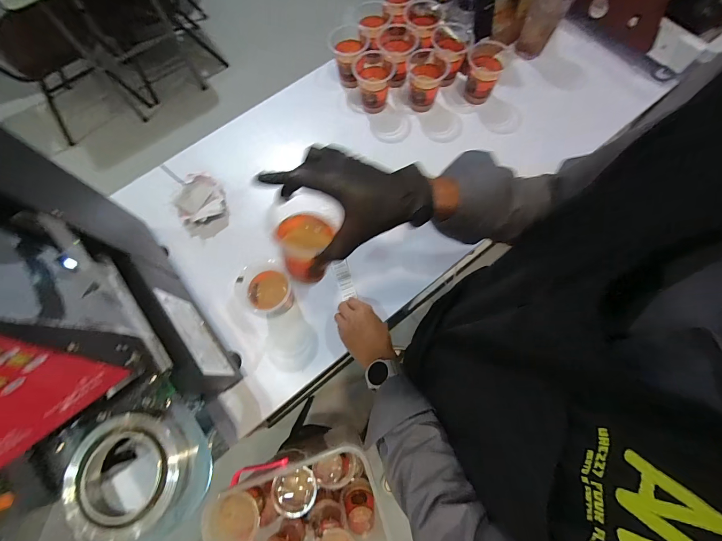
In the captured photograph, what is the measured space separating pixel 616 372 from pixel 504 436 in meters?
0.108

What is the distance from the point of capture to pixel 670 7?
2.381ft

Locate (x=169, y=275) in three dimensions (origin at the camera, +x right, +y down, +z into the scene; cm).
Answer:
(-34.7, 0.8, 58.7)

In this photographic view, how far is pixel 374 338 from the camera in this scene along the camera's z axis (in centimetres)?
52.6

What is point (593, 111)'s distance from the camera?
756 millimetres

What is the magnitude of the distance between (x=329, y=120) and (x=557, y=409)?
71.5 centimetres

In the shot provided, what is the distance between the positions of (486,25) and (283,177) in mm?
745

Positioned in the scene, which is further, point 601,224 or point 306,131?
point 306,131

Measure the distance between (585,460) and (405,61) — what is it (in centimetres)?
76.8

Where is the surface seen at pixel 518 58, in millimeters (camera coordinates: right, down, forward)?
(383, -516, 789)

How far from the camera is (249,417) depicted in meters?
0.577

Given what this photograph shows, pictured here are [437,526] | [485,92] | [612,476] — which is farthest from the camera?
[485,92]

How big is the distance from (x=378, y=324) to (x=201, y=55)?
2120 millimetres

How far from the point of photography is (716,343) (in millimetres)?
166

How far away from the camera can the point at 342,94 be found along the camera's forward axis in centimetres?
77.3

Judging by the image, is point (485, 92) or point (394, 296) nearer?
point (394, 296)

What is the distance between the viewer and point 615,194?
28.4 centimetres

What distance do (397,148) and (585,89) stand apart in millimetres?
480

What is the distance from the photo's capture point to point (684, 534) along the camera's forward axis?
0.486 feet

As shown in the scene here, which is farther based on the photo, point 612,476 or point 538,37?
point 538,37

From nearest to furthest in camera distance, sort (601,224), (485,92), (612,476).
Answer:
(612,476) → (601,224) → (485,92)

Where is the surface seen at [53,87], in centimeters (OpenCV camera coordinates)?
(-170.8, -101.5, 180.3)

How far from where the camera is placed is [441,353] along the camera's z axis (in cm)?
46.0
